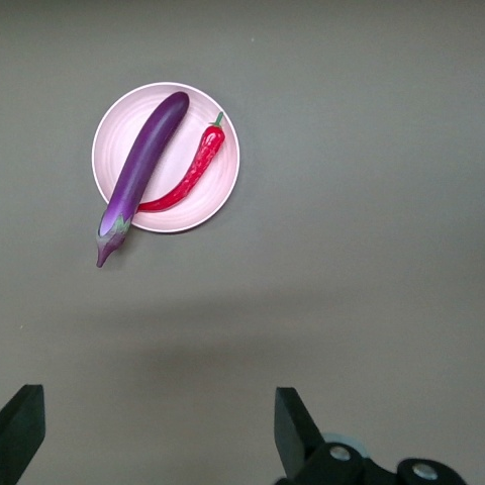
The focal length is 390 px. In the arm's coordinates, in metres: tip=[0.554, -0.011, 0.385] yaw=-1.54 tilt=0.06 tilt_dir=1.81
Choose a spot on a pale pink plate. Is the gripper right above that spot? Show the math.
Pale pink plate: pixel (219, 202)
Going straight down, the gripper lands at: (194, 263)
Gap right in the picture ≈ 0.038 m
Gap up in the picture ≈ 0.084 m
Picture right, in the arm's axes = (cos(yaw), sin(yaw)) = (cos(-1.54), sin(-1.54)) = (0.031, -1.000)
Picture up, in the arm's axes = (-sin(yaw), cos(yaw)) = (1.000, 0.031)
Move = gap right * picture right + gap up * picture up = 0.038 * (0.031, -1.000) + 0.084 * (1.000, 0.031) = (0.085, -0.035) m
Goal = tip + move = (0.554, -0.011) + (0.085, -0.035) = (0.639, -0.046) m
Length of the move = sqrt(0.085^2 + (-0.035)^2) = 0.092 m
Lined up (within 0.02 m)? 0.092 >= 0.02, so no
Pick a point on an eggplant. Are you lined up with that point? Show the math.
Eggplant: pixel (148, 162)
Going straight down, the gripper lands at: (194, 263)
Gap right in the picture ≈ -0.055 m
Gap up in the picture ≈ 0.138 m
Picture right, in the arm's axes = (cos(yaw), sin(yaw)) = (cos(-1.54), sin(-1.54)) = (0.031, -1.000)
Picture up, in the arm's axes = (-sin(yaw), cos(yaw)) = (1.000, 0.031)
Move = gap right * picture right + gap up * picture up = -0.055 * (0.031, -1.000) + 0.138 * (1.000, 0.031) = (0.136, 0.059) m
Goal = tip + move = (0.554, -0.011) + (0.136, 0.059) = (0.690, 0.048) m
Length of the move = sqrt(0.136^2 + 0.059^2) = 0.148 m
Lined up (within 0.02 m)? 0.148 >= 0.02, so no
